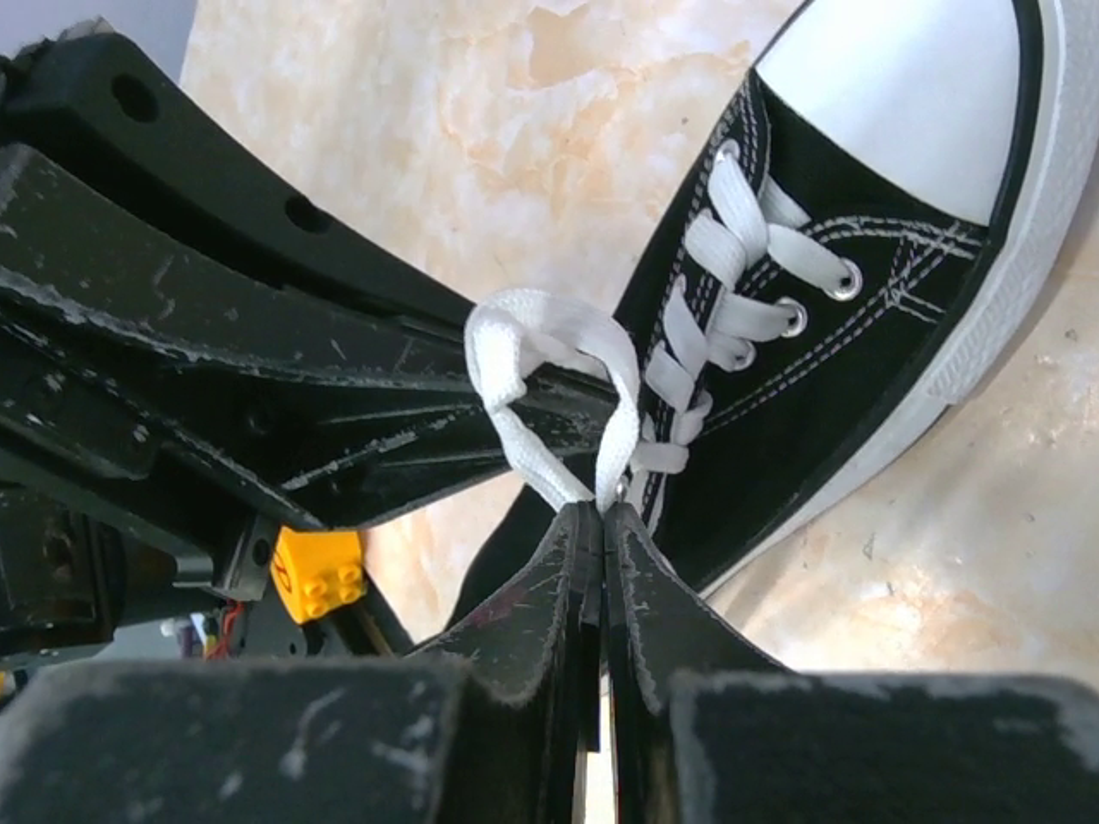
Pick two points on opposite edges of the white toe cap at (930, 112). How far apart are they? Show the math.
Real size ≈ 4.4 cm
Edges: (797, 112), (1013, 112)
Size in pixels = 1013 − 797 = 216 px
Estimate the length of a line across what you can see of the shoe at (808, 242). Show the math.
Real size ≈ 8.7 cm
Edges: (689, 172), (998, 353)
Size in pixels = √((998 − 689)² + (353 − 172)²) = 358 px
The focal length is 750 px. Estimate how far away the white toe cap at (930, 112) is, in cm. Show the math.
Distance = focal length × real size / size in pixels = 750 × 4.4 / 216 = 15.3 cm
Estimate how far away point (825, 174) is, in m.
0.165
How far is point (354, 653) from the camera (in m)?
0.362
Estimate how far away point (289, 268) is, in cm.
13.8
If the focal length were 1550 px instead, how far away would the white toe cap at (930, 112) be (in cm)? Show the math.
Distance = focal length × real size / size in pixels = 1550 × 4.4 / 216 = 31.6 cm
